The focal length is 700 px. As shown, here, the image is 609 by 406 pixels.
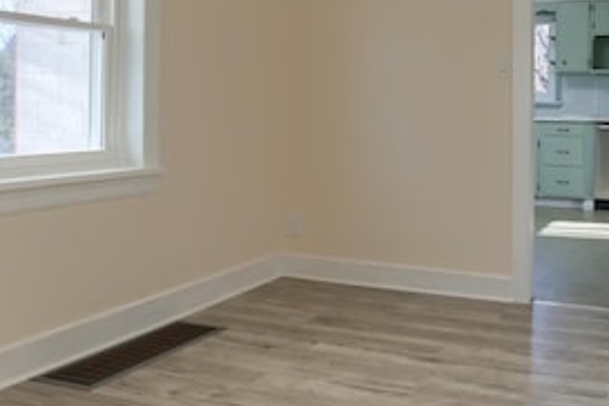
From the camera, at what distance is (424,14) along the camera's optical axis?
4.02m

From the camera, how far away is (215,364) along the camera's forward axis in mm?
3240

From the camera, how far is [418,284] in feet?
13.9

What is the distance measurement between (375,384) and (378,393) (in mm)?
92

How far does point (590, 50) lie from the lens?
7.22 metres

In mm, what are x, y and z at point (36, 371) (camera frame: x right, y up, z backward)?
(-1025, -649, -3236)

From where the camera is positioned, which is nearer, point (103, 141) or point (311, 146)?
point (103, 141)

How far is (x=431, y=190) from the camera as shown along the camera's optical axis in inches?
163

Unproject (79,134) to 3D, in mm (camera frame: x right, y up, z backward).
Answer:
(-999, 331, -3519)

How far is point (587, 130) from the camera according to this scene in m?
6.98

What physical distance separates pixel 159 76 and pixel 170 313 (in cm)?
119

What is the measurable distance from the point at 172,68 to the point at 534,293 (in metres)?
2.37

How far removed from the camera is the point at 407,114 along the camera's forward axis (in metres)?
4.17

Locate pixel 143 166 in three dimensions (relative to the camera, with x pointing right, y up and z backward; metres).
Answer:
(-0.75, 0.20, -3.67)

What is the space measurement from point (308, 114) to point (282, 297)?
114 cm

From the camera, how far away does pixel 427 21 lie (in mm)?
4013

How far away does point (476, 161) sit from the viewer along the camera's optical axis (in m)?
3.97

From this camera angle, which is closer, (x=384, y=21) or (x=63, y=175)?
(x=63, y=175)

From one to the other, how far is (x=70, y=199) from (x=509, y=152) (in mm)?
2198

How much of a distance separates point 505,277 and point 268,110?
176 centimetres
